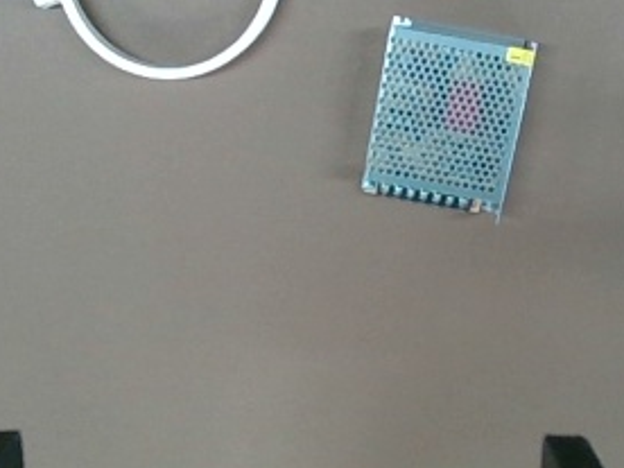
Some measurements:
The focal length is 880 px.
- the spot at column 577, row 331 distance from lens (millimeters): 673
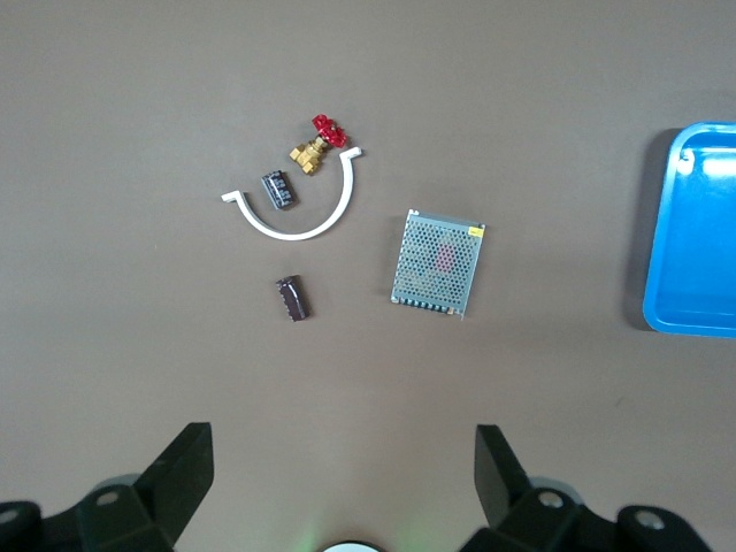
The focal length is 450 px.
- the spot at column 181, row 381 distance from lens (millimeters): 686
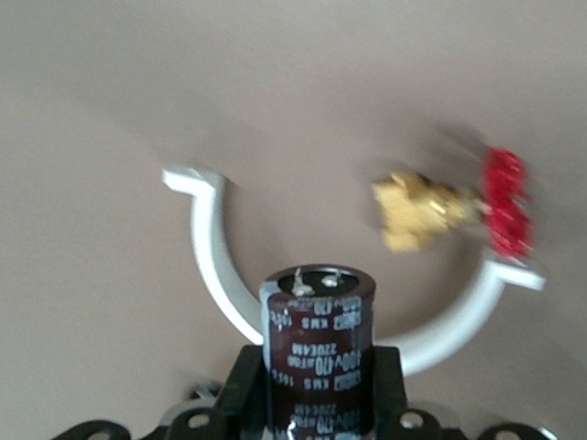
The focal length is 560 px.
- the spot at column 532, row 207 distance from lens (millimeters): 277
